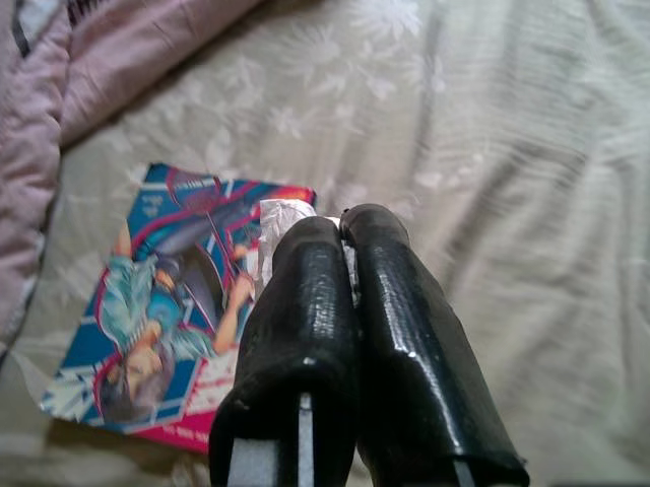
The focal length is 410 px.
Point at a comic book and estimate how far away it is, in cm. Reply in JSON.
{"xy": [147, 369], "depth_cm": 28.5}
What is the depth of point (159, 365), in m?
0.286
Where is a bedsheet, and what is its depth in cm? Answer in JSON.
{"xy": [489, 119], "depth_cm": 38.5}
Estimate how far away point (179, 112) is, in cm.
40.2
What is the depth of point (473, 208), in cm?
34.2
